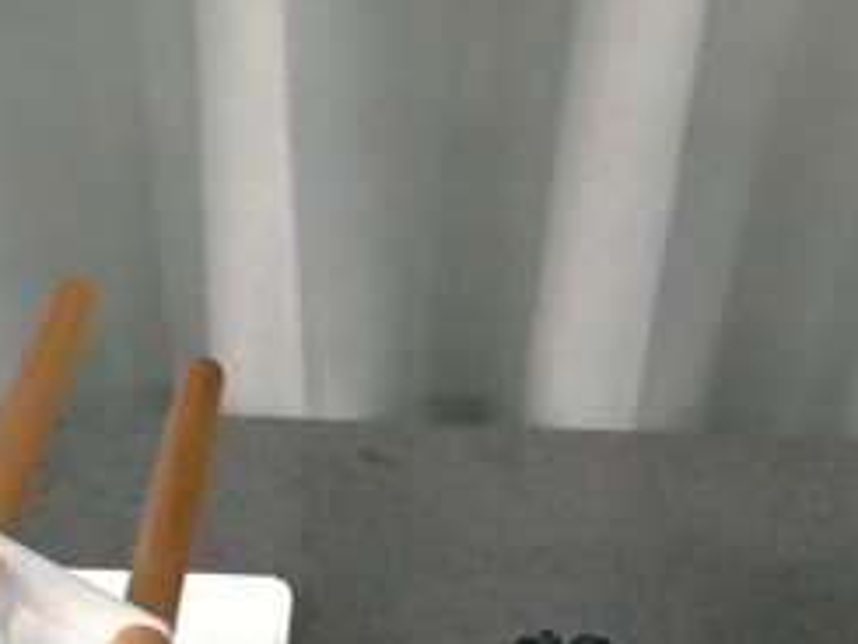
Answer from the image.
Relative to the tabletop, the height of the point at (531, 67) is 160mm.
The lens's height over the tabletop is 363mm.
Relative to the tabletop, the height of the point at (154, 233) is 68mm.
